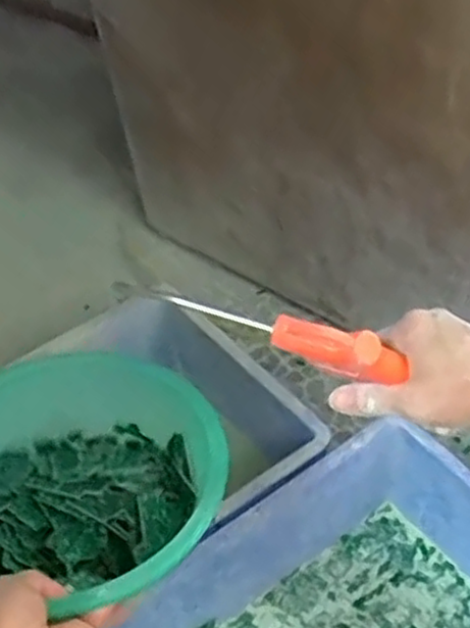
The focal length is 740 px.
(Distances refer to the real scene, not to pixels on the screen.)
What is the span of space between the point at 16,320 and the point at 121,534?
83.0 centimetres

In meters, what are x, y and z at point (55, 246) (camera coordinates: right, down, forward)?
(-0.332, -0.120, 1.449)

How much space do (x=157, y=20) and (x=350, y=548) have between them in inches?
28.90

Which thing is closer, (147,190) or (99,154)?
(147,190)

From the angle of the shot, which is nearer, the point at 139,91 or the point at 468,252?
the point at 468,252

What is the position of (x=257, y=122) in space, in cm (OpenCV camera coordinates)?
(3.2, -25.0, 102.5)

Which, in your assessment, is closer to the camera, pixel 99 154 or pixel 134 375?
pixel 134 375

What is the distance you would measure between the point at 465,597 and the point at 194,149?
730 mm

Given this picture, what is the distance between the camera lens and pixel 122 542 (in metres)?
0.563

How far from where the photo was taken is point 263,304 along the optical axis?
118.7 cm

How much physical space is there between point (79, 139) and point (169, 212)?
0.501 meters

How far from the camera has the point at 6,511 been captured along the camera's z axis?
54.6cm

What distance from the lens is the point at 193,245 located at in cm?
128.6

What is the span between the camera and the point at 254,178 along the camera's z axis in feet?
3.561

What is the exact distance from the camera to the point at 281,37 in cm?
91.3

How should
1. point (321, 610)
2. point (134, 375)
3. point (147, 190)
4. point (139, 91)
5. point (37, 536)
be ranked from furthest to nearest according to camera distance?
point (147, 190) > point (139, 91) > point (321, 610) > point (134, 375) > point (37, 536)

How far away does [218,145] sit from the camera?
110.1 centimetres

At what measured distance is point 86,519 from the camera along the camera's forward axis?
1.820ft

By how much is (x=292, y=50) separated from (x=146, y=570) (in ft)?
2.133

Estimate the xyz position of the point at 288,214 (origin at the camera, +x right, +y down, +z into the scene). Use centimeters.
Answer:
(7.7, -13.7, 107.3)

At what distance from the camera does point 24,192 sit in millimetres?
1574

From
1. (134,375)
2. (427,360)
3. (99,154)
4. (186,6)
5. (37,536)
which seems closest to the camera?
(427,360)

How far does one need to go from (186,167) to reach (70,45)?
0.907 m
